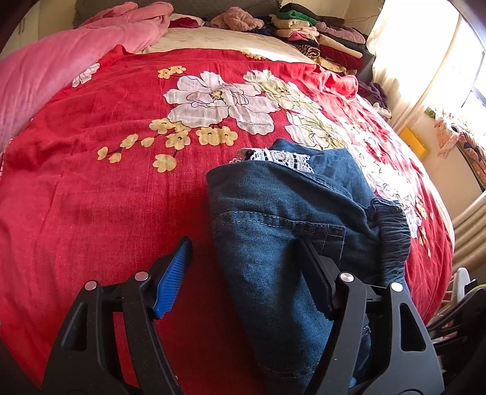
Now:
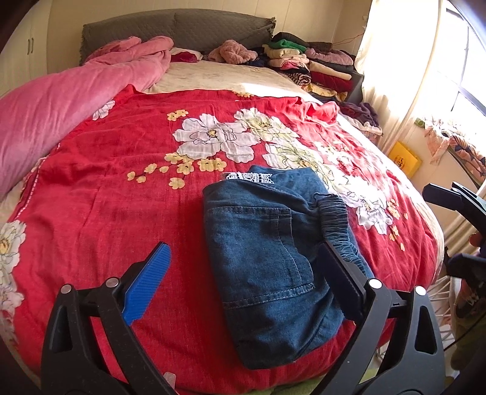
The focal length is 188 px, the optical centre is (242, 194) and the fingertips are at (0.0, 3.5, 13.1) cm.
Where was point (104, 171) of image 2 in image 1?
[71, 148]
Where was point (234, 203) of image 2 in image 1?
[266, 207]
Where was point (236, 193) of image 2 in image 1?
[269, 186]
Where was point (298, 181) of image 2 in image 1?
[337, 168]
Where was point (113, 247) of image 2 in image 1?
[75, 269]
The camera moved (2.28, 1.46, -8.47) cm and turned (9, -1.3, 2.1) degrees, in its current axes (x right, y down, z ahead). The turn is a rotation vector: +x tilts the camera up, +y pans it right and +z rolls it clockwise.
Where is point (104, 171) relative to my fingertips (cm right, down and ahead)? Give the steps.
In image 1: (71, 148)
Lens distortion: too large to triangulate
Estimated depth: about 24.2 cm
Right of the camera: about -22.5 cm
Down from the camera: about -3.7 cm
From the fingertips = (right, down, depth) - fingertips = (-22.5, -3.7, 24.2) - (0.0, 3.5, 13.1) = (-22.5, -7.2, 11.1) cm
Between the fingers? no
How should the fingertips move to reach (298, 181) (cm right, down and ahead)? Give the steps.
In image 1: (337, 168)
Lens distortion: too large to triangulate
Estimated depth: about 26.2 cm
Right of the camera: about 8.0 cm
Down from the camera: about -1.8 cm
From the fingertips = (right, down, depth) - fingertips = (8.0, -1.8, 26.2) - (0.0, 3.5, 13.1) = (8.0, -5.3, 13.1) cm
Between the fingers? no
